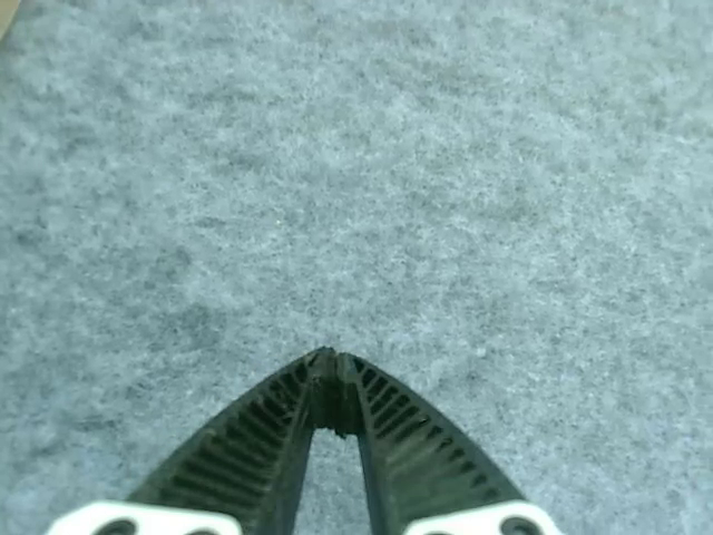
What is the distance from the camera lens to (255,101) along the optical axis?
0.152 m

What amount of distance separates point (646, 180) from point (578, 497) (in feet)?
0.354

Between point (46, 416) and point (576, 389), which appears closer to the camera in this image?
point (46, 416)

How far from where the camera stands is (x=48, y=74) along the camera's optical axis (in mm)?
142

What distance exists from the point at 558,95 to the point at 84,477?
18.4 centimetres

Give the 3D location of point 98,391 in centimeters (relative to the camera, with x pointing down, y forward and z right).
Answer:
(3.1, 12.8, -6.9)

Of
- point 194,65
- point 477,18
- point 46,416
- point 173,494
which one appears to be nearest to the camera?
point 173,494

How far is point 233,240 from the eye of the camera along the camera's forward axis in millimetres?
142

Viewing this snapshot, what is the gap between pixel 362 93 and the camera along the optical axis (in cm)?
16.1

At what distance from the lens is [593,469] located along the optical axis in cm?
15.1

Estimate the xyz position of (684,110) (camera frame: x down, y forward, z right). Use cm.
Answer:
(-5.8, 18.6, 11.7)

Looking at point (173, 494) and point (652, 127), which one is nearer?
point (173, 494)

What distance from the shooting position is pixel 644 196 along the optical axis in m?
0.174

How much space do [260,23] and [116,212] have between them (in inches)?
2.89

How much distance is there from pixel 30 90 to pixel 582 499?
196 millimetres

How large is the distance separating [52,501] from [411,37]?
0.552 ft

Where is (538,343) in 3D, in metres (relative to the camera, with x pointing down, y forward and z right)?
(0.023, 0.155, 0.052)

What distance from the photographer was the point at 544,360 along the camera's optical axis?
0.154 metres

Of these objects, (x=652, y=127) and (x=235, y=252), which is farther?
(x=652, y=127)

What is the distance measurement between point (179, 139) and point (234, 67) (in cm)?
2.9

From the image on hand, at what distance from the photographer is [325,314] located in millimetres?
144

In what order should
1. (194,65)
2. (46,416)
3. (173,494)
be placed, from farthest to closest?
1. (194,65)
2. (46,416)
3. (173,494)

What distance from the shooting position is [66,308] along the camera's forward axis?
0.130m
